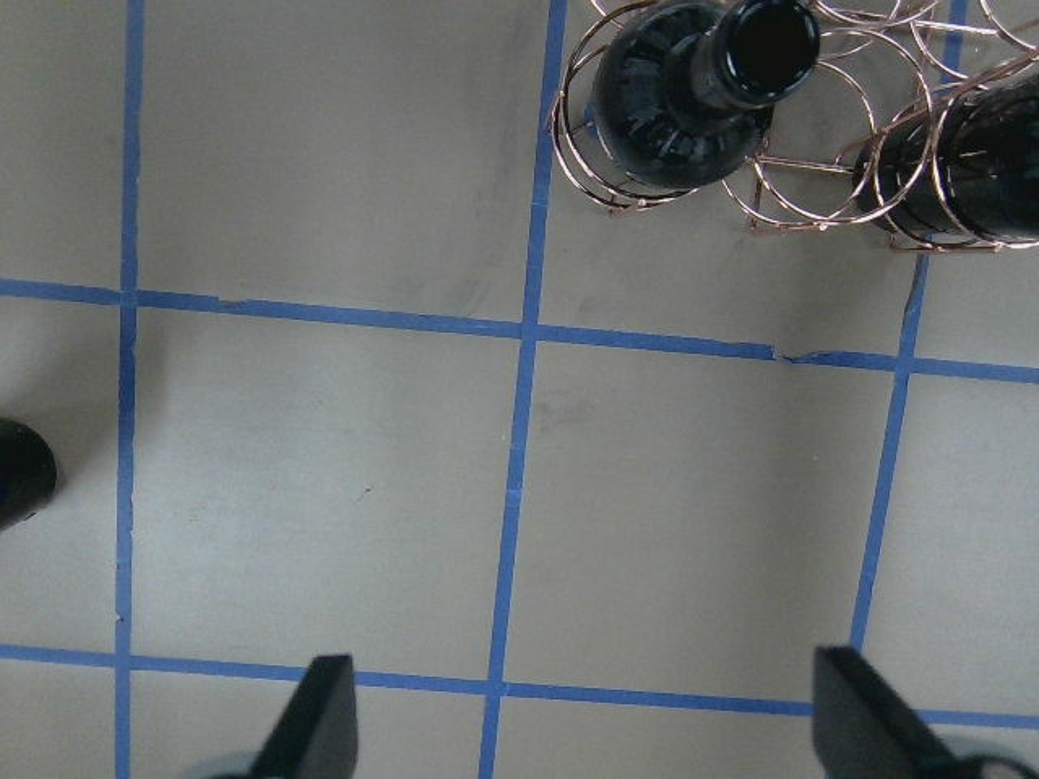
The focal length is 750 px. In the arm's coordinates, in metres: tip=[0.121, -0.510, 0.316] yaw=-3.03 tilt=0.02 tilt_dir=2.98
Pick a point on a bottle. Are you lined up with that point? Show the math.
Bottle: pixel (694, 73)
Where the gripper would land: (534, 433)
Gap right in the image ≈ 0.045 m
Gap up in the image ≈ 0.147 m
Image right, in the arm's axes = (cos(yaw), sin(yaw)) = (cos(-3.03), sin(-3.03)) = (-0.994, -0.111)
Image up, in the arm's axes = (-sin(yaw), cos(yaw)) = (0.111, -0.994)
Move = gap right * image right + gap up * image up = 0.045 * (-0.994, -0.111) + 0.147 * (0.111, -0.994) = (-0.028, -0.151) m
New position = tip + move = (0.121, -0.510) + (-0.028, -0.151) = (0.093, -0.661) m
Length of the move = sqrt((-0.028)^2 + (-0.151)^2) = 0.154 m
Lined up (within 0.02 m)? 0.154 >= 0.02, so no
